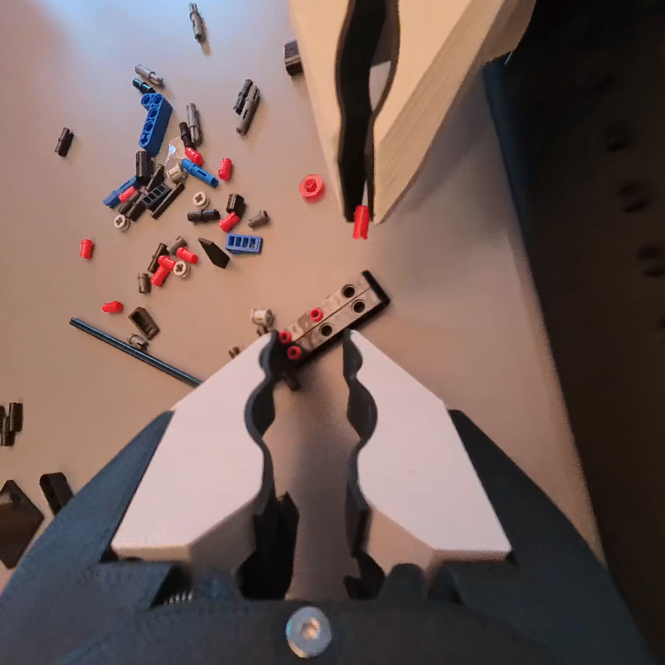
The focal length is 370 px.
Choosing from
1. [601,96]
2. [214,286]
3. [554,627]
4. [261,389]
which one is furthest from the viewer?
[214,286]

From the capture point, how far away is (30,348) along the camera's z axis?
204 millimetres

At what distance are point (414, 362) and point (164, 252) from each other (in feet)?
0.45

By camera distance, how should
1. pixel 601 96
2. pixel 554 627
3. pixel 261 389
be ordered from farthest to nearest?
1. pixel 601 96
2. pixel 261 389
3. pixel 554 627

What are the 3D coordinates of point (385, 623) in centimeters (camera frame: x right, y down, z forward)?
(0.7, 3.9, 4.6)

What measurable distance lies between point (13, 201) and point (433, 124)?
0.27 meters

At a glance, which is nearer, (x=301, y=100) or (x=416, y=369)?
(x=416, y=369)

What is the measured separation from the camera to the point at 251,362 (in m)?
0.11

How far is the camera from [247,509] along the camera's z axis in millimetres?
65

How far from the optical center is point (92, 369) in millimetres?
188

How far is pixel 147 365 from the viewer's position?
0.18 metres

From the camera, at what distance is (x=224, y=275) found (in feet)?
0.59

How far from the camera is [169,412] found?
89 millimetres

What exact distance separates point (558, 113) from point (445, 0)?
75 millimetres

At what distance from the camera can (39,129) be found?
0.25 meters

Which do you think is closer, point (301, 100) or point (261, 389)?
point (261, 389)

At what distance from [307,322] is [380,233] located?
0.162 ft

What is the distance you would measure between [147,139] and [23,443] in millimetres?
180

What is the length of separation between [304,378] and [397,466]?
0.281 feet

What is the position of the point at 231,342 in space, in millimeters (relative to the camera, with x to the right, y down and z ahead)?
(-48, 6, 171)

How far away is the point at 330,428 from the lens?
5.85 inches

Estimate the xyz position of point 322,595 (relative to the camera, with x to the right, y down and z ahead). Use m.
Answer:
(-0.004, 0.102, 0.132)
